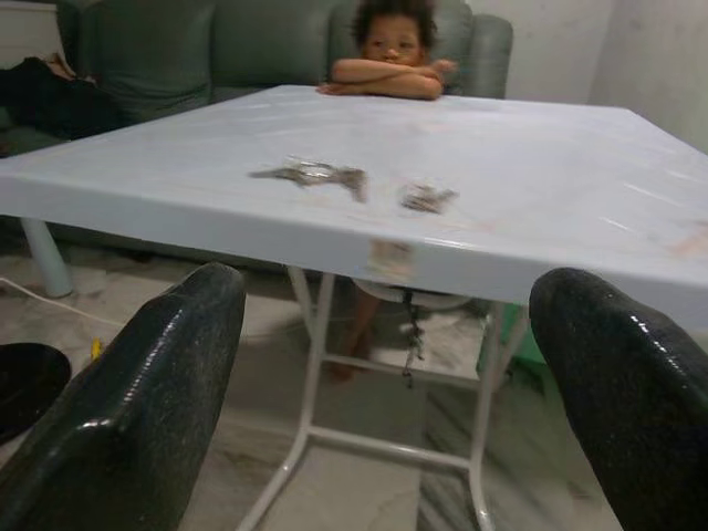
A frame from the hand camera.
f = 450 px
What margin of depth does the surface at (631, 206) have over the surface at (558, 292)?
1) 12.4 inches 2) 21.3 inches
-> 1
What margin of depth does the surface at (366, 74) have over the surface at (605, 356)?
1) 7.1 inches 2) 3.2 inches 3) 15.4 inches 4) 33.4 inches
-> 4
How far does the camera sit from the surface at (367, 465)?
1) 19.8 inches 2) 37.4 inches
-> 2
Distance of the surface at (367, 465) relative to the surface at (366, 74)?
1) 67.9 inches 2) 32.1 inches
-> 2
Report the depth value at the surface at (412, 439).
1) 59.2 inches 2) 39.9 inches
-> 2
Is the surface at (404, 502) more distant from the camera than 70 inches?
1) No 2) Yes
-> 1
